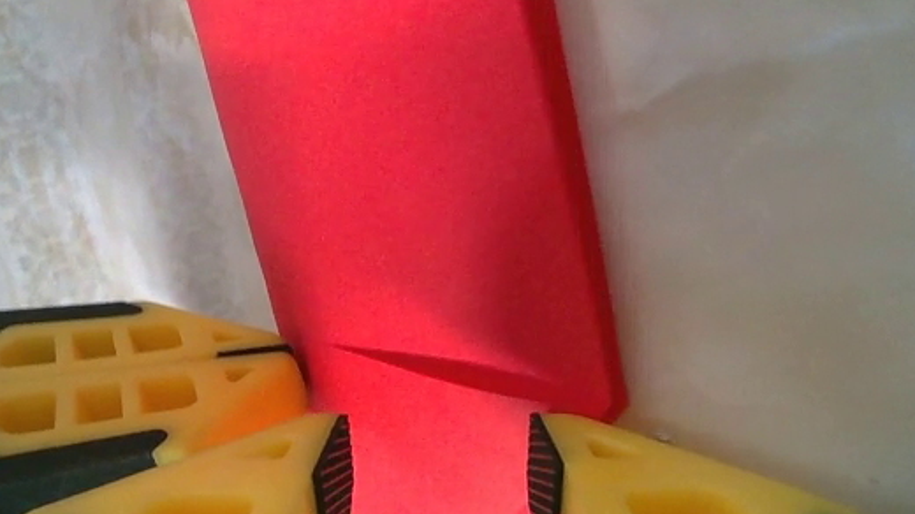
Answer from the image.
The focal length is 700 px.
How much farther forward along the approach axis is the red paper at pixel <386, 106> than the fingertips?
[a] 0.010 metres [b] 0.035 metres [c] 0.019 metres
b

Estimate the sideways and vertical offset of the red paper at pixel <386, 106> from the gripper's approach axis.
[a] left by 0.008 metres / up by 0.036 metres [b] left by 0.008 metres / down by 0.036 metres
a

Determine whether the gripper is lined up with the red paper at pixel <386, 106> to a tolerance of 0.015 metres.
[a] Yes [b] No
b

